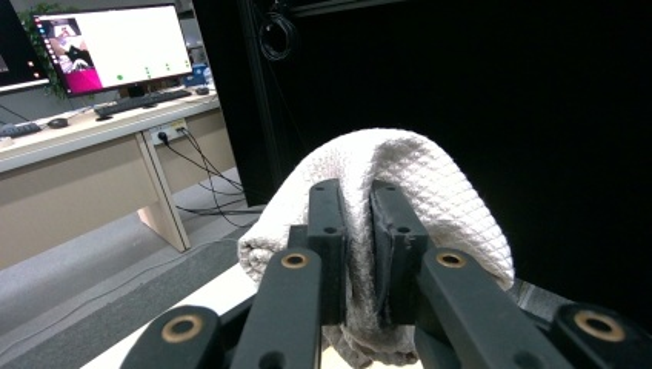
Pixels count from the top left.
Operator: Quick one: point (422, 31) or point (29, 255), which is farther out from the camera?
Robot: Point (29, 255).
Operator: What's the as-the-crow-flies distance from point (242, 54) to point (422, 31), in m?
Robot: 0.74 m.
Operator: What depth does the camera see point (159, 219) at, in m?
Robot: 1.79 m.
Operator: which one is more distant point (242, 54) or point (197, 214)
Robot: Point (197, 214).
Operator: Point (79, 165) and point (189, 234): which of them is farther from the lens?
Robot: Point (189, 234).
